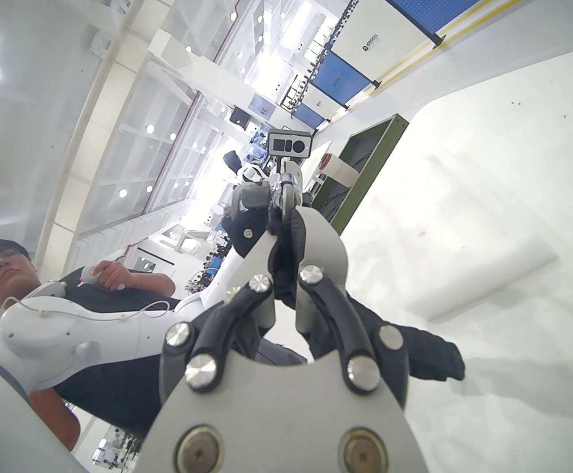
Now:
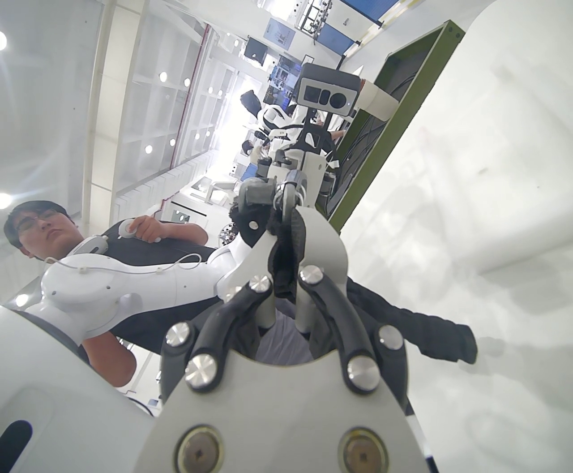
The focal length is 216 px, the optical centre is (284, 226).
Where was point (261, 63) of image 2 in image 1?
[244, 128]
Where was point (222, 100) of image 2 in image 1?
[204, 155]
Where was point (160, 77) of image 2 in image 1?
[147, 129]
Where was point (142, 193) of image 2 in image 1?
[107, 237]
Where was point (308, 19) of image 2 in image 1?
[287, 97]
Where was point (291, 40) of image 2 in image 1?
[271, 113]
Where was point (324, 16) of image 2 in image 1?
[300, 96]
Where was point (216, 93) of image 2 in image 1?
[200, 148]
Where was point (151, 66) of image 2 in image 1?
[140, 118]
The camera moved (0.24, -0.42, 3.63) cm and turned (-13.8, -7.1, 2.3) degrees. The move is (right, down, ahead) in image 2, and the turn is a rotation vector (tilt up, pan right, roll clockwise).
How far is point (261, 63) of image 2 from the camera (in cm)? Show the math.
Same point in image 1: (244, 128)
Lens distortion: small
With the camera's turn undone = (244, 128) rotated by (13.8, 7.1, -2.3) degrees = (262, 60)
Parallax in y = 60 − 63 = -3 px, too small to triangulate
Depth by eye ≈ 540.2 cm
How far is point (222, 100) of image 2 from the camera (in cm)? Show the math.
Same point in image 1: (204, 155)
Lens distortion: small
With the camera's turn undone = (204, 155) rotated by (13.8, 7.1, -2.3) degrees = (222, 99)
Parallax in y = 99 − 100 = -1 px, too small to triangulate
Depth by eye ≈ 642.7 cm
